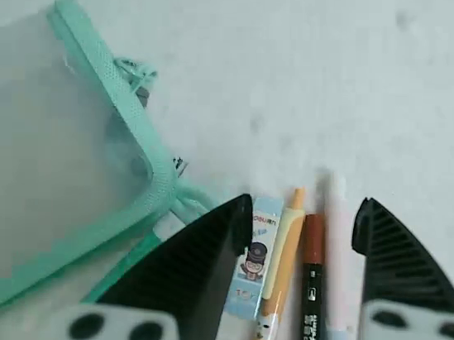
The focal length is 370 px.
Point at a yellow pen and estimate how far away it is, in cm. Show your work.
Position in the image: (291, 223)
Opposite edges: (269, 264), (292, 269)
Apparent size = sqrt((292 - 269)^2 + (269 - 264)^2) = 24 px
Actual size ≈ 1.2 cm
Depth = focal length * actual size / apparent size = 370 * 1.2 / 24 = 18.5 cm
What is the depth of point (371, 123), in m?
0.23
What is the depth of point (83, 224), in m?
0.20
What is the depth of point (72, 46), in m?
0.19
